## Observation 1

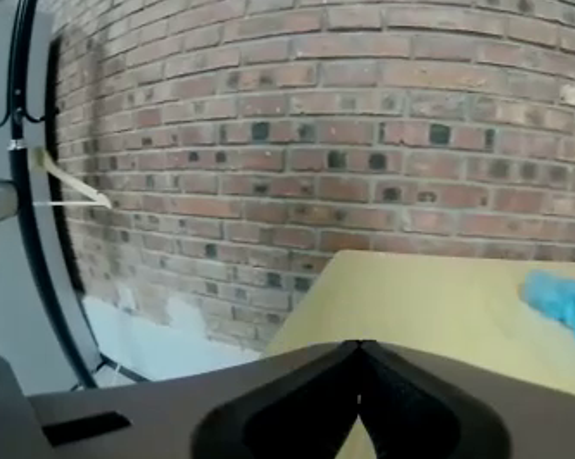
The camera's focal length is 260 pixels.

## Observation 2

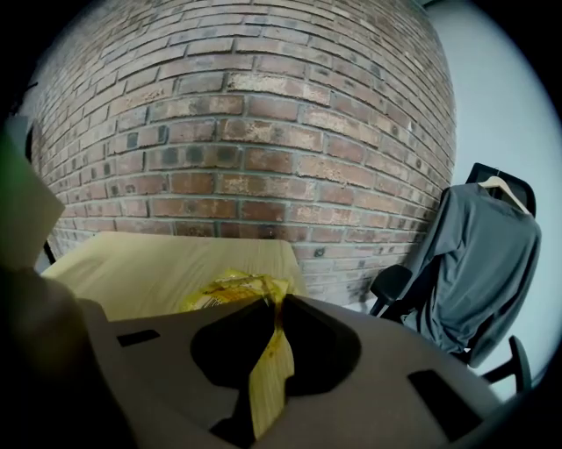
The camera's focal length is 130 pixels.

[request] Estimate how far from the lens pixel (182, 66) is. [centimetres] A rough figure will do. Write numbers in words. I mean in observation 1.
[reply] Fifty-nine centimetres.
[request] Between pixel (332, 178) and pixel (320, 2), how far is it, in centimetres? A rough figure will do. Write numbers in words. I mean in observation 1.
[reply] Thirty-seven centimetres.
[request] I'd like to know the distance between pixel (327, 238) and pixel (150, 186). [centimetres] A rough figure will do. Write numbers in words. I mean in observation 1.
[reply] Fifty-three centimetres.
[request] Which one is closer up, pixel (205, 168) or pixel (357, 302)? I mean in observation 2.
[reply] Pixel (205, 168).
